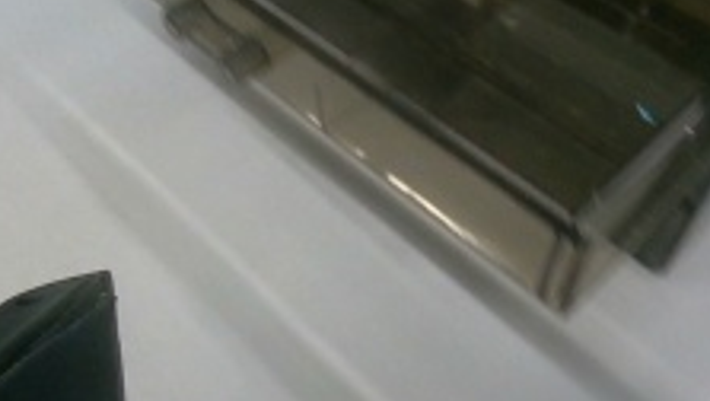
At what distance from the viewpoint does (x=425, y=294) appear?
230 millimetres

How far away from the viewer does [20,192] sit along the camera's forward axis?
0.863ft

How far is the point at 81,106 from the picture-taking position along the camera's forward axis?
11.46 inches

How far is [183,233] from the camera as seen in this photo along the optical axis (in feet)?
0.815

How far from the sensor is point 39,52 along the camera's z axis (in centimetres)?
31.4

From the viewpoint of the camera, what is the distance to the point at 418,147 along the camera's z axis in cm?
15.3

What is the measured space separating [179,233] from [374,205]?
70mm

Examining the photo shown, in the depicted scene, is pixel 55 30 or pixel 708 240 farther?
pixel 55 30

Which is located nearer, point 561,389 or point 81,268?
point 561,389

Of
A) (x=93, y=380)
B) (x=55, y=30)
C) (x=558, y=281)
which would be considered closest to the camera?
(x=93, y=380)

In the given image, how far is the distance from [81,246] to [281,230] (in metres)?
0.070

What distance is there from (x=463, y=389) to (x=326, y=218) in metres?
0.081

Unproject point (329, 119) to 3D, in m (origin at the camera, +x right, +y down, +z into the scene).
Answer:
(-0.006, -0.020, 0.177)

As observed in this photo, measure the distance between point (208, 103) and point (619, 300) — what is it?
6.98 inches

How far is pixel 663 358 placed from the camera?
0.213 m

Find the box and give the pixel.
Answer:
[460,55]

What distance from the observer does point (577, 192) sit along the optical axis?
23.7 centimetres

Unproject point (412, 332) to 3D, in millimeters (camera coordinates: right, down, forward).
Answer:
(19, 43, 221)
